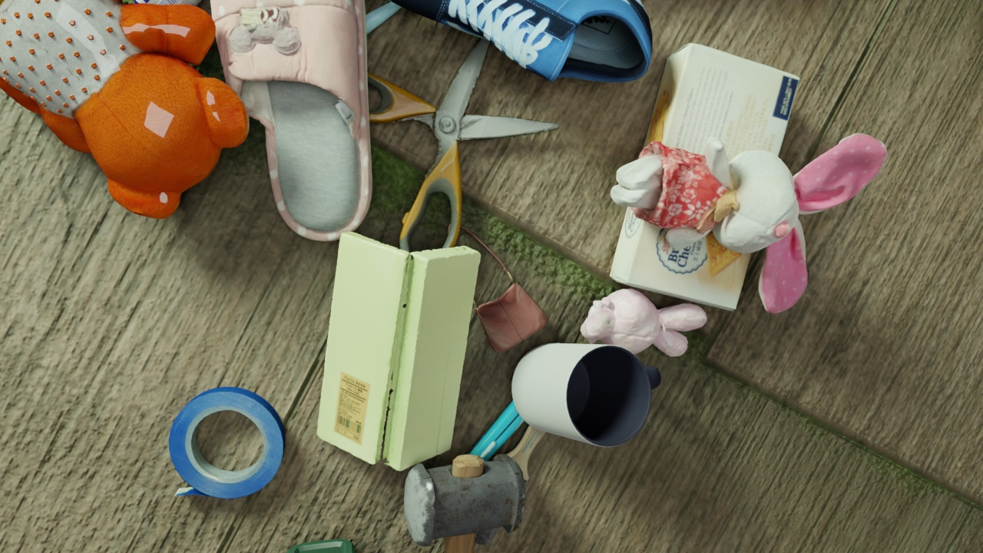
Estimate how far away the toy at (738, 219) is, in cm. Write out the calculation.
Edge pixels: (617, 171), (879, 171)
Physical size: about 20.4 cm
Size in the image = 879 - 617 = 262 px
Focal length: about 700 px
Distance from the camera = focal length * physical size / size in the image = 700 * 20.4 / 262 = 54.5 cm
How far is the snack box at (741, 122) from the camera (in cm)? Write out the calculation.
Edge pixels: (737, 56), (672, 295)
Physical size: about 21.6 cm
Size in the image = sqrt((737 - 672)^2 + (295 - 56)^2) = 248 px
Distance from the camera = focal length * physical size / size in the image = 700 * 21.6 / 248 = 61.0 cm
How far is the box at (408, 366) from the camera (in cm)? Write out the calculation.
Edge pixels: (424, 250), (396, 470)
Physical size: about 18.1 cm
Size in the image = sqrt((424 - 396)^2 + (470 - 250)^2) = 222 px
Distance from the camera = focal length * physical size / size in the image = 700 * 18.1 / 222 = 57.1 cm
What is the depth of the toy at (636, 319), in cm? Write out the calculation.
Edge pixels: (593, 301), (700, 327)
Physical size: about 9.8 cm
Size in the image = sqrt((700 - 593)^2 + (327 - 301)^2) = 110 px
Distance from the camera = focal length * physical size / size in the image = 700 * 9.8 / 110 = 62.4 cm
